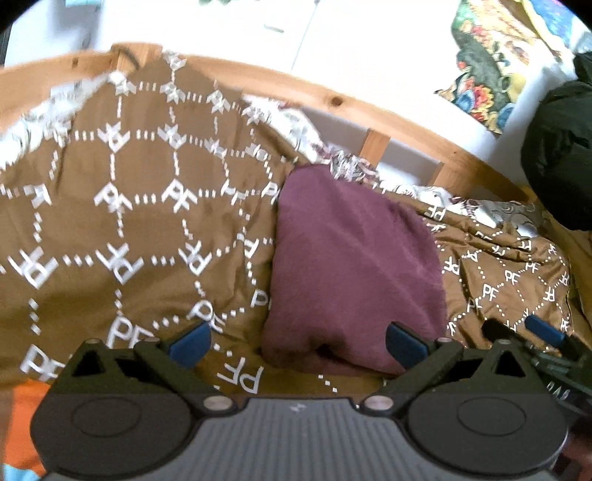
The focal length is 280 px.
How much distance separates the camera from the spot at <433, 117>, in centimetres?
52.3
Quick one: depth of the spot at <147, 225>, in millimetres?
215
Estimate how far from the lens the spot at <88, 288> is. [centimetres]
15.2
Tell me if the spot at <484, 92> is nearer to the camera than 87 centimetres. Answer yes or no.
Yes.
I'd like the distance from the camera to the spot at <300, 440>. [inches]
1.8
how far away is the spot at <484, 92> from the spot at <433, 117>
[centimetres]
17.2
